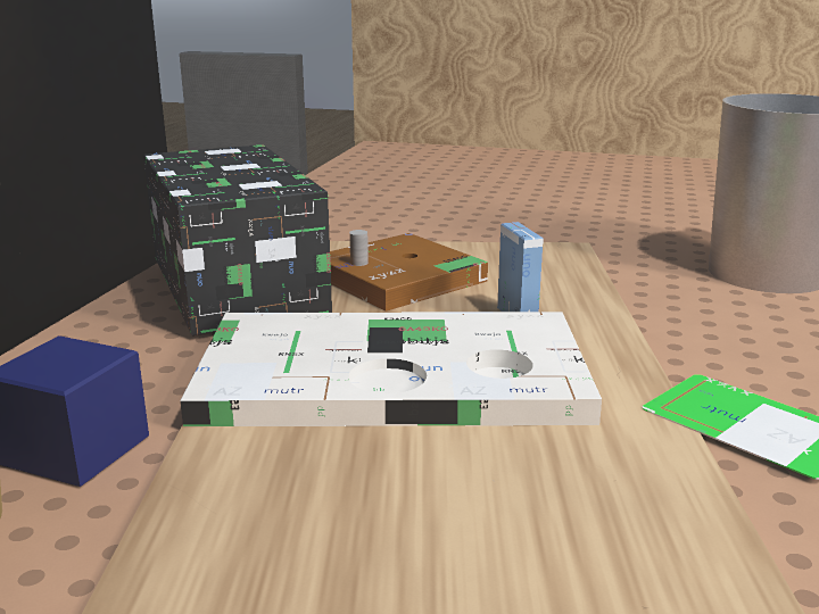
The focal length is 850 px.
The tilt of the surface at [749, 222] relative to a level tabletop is 87 deg.
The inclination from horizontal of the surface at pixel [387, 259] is 0 deg.
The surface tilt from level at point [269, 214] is 90 deg.
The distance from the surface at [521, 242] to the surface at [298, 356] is 14.5 cm.
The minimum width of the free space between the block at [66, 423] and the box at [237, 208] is 9.9 cm.
